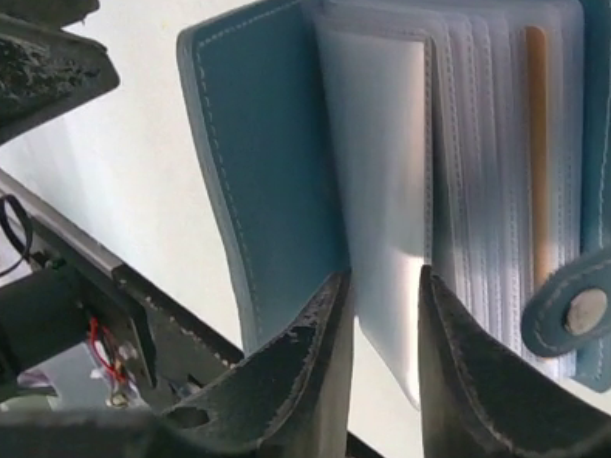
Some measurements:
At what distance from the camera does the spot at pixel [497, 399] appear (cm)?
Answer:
7.6 cm
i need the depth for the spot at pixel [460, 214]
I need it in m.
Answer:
0.147 m
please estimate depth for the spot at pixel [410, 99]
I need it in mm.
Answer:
141 mm
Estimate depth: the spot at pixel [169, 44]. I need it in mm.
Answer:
285 mm
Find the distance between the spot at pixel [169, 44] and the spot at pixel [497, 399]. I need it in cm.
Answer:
24.3 cm
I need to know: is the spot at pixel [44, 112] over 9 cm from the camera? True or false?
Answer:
true
